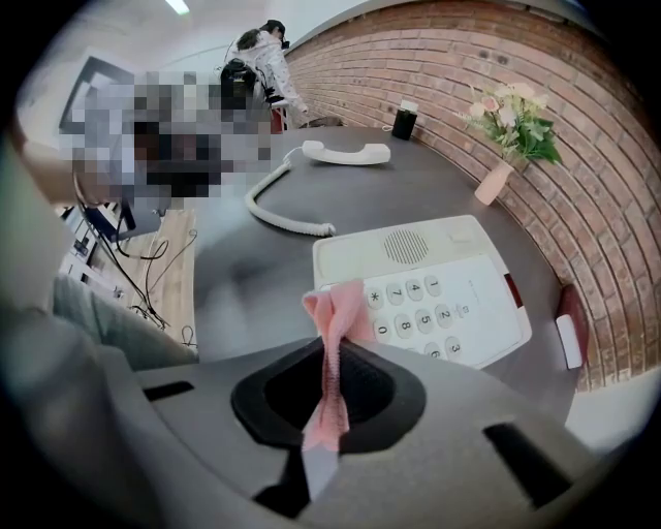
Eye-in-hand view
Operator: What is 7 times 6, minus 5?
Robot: It's 37
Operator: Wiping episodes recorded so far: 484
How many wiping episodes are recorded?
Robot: 484 episodes
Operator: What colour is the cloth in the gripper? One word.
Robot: Pink
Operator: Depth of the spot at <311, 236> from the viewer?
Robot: 0.211 m
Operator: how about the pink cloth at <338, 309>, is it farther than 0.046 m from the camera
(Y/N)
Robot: Y
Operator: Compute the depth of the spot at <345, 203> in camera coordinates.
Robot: 0.257 m
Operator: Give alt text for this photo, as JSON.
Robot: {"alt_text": "A gripper holds a cloth over a corded telephone on a dark table, with a vase of flowers by a brick wall."}
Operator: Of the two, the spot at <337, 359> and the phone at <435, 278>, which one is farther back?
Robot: The phone at <435, 278>
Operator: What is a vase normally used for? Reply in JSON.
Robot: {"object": "vase", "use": "holding flowers"}
